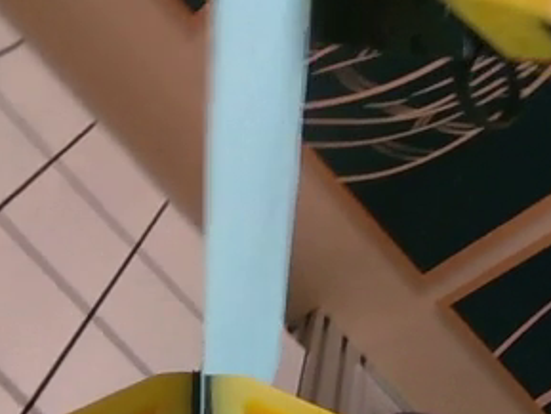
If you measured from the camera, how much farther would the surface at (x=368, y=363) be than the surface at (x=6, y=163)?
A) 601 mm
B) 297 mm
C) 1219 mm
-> B
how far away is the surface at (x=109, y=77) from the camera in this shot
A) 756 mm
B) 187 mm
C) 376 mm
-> A
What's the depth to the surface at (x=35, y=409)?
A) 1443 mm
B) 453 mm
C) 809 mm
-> B
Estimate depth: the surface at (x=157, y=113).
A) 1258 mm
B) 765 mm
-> B
